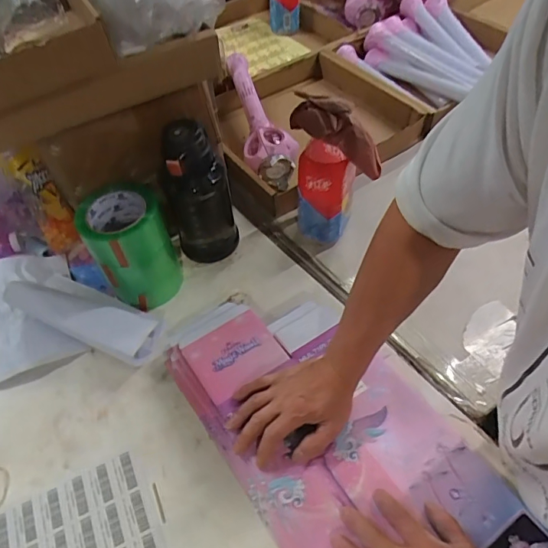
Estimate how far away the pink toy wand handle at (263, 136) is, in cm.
89.8
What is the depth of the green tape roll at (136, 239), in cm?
66.2
